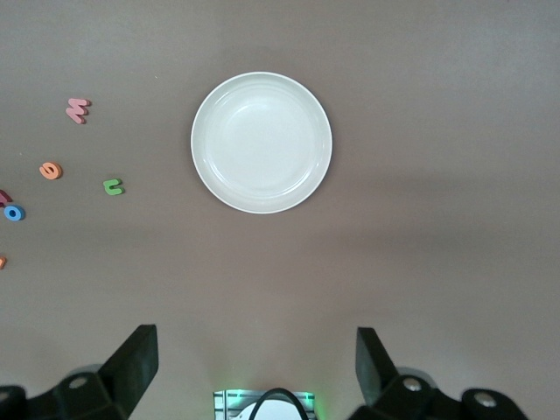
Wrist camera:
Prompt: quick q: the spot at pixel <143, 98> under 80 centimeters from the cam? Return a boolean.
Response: True

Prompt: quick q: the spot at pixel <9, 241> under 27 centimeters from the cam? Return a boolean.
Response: False

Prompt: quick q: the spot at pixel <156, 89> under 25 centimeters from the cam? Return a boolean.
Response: False

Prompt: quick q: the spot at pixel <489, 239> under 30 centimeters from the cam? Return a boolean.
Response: False

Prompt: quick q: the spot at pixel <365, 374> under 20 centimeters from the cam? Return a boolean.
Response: True

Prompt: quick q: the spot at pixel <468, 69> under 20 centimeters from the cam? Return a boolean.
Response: False

